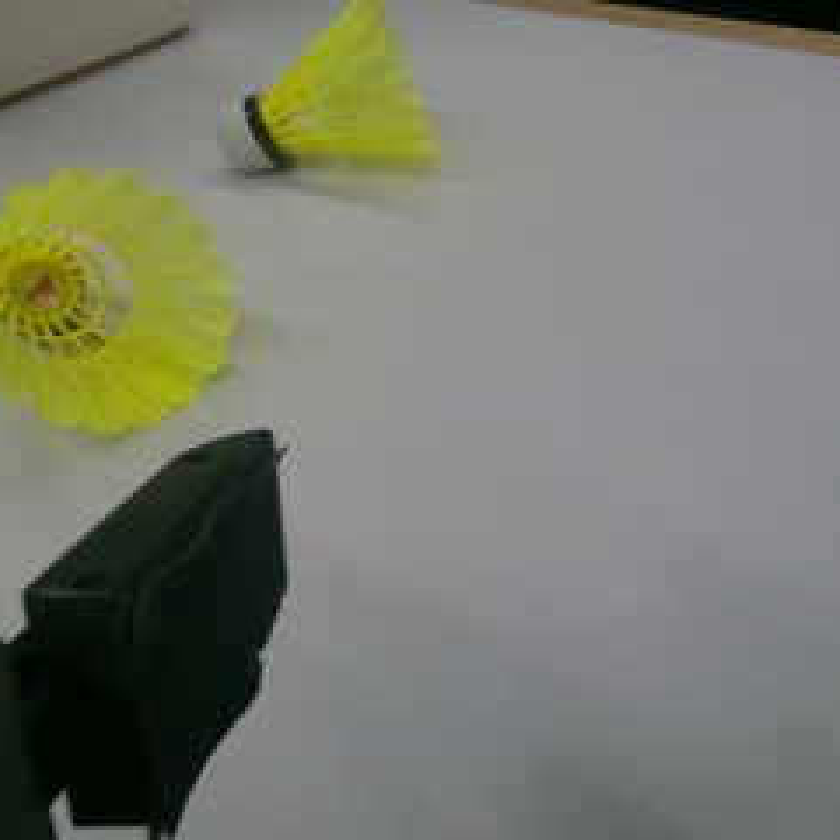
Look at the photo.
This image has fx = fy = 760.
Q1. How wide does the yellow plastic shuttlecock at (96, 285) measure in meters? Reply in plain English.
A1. I'd say 0.063 m.

